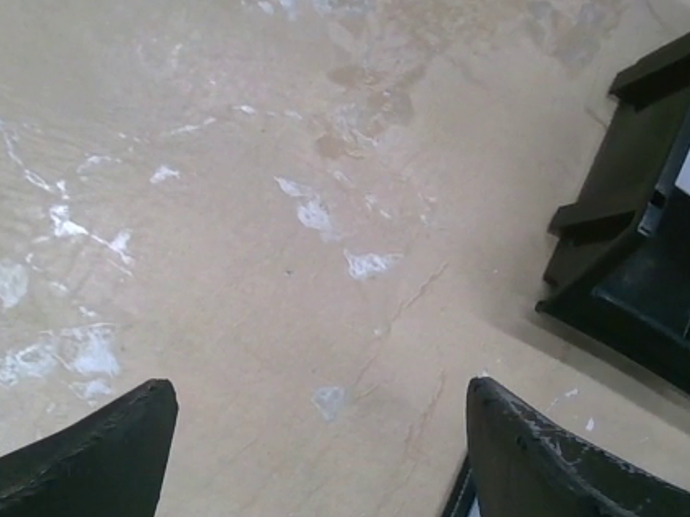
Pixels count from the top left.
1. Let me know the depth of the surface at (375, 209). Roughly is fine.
32 cm
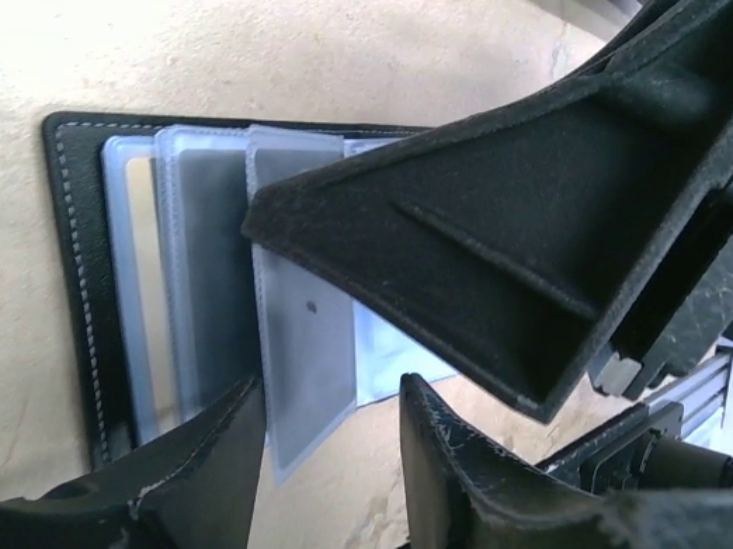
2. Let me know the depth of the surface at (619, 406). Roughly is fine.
43 cm
